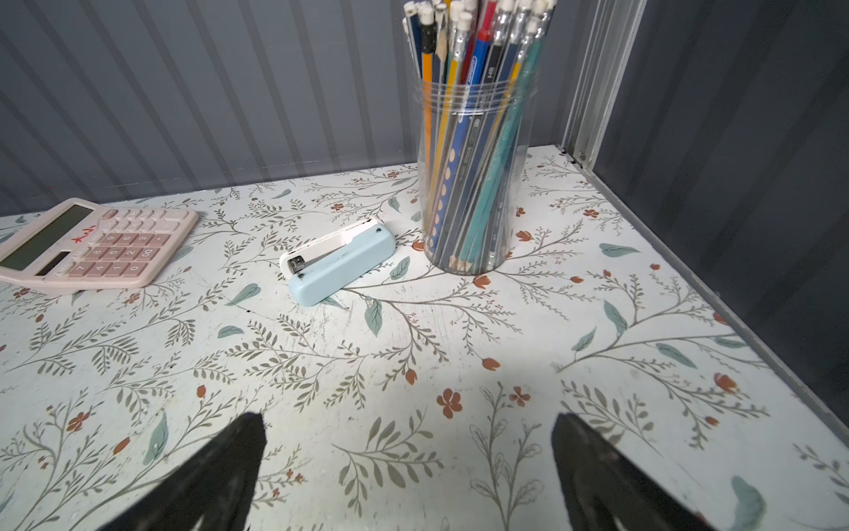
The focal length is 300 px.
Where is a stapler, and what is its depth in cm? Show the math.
Position in the image: (328, 262)
Edge pixels: (288, 285), (391, 232)
Size in the image = sqrt((391 - 288)^2 + (285 - 232)^2) = 116 px
Physical size ≈ 10.0 cm
Distance = focal length * physical size / size in the image = 300 * 10.0 / 116 = 25.9 cm
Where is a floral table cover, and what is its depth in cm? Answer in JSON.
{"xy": [408, 386], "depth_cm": 20.6}
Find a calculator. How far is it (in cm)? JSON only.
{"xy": [89, 246], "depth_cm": 31.9}
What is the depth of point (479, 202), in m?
0.23
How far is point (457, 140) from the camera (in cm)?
19.7
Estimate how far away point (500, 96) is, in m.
0.17
